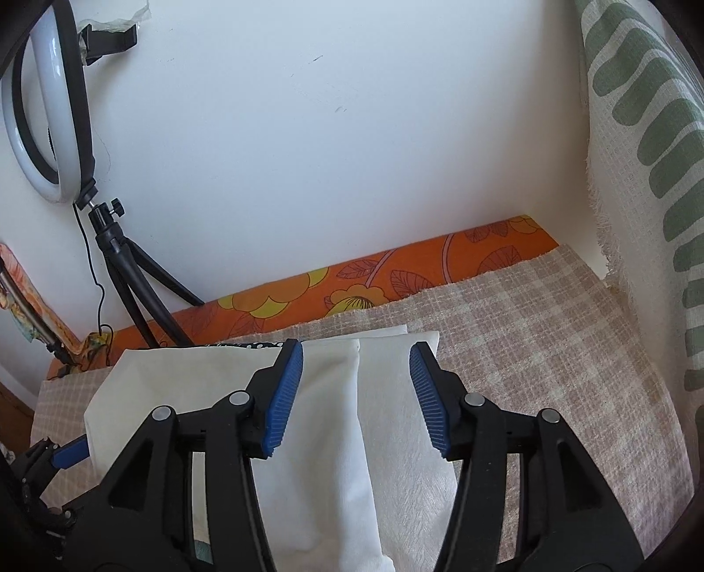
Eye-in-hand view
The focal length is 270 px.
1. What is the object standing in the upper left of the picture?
A ring light on a tripod
2. Please report the distance between the lens and pixel x=489, y=252. Use inches. Roughly is fine. Number only.
13
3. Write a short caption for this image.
Gripper above white fabric on a checked cover
4. Is the flattened garment at x=326, y=396 less than 11 inches away from where the picture was taken? Answer yes or no.
yes
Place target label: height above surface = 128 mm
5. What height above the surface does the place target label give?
128 mm
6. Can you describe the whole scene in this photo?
A robot gripper with two black fingers and blue pads is held over white fabric lying on a checked beige and brown cover. Behind it is a strip of orange floral cloth against a plain white wall. A ring light on a black tripod stands on the left, and a pale curtain with green shapes hangs on the right.
